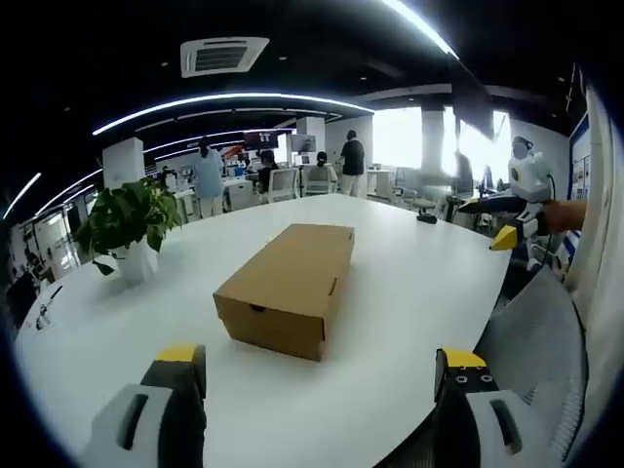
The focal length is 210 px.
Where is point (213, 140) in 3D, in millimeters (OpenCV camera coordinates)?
(-3374, -3528, 5005)

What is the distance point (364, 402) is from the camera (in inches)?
7.67

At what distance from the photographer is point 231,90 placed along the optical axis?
275.0 centimetres

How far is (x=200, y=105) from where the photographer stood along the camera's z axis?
3.141m

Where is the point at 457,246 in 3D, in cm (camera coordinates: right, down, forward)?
(45.4, -2.8, 58.0)

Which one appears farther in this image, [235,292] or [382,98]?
[382,98]

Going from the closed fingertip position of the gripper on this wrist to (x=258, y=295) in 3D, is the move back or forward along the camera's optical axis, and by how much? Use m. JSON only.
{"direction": "forward", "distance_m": 0.122}

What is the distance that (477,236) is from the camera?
26.14 inches

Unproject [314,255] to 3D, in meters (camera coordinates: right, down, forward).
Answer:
(-0.012, 0.002, 0.342)

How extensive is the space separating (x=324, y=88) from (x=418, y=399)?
5.196 meters

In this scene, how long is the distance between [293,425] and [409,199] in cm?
318.9

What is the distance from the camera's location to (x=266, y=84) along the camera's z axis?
298.1 cm

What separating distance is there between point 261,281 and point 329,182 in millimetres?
3247

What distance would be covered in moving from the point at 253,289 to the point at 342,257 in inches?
5.90

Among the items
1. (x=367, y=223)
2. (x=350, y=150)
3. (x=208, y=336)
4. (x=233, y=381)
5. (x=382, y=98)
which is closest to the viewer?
(x=233, y=381)

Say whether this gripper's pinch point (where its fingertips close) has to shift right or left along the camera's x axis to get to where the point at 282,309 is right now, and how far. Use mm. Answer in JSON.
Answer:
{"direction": "left", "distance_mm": 42}

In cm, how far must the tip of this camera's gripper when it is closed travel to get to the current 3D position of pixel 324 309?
10.0

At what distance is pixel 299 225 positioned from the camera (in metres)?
0.488

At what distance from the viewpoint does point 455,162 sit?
83.0cm

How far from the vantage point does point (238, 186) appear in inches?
111.07

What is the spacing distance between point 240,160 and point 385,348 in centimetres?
655.8

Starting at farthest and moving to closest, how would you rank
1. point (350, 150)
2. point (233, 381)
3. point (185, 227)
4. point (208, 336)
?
point (350, 150), point (185, 227), point (208, 336), point (233, 381)

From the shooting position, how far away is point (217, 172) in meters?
2.339

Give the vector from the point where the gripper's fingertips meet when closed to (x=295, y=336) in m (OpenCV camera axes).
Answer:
(-0.029, 0.051, 0.115)

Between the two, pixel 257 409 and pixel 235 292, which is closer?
pixel 257 409

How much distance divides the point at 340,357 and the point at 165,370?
24.0 cm

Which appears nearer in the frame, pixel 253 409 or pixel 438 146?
pixel 253 409
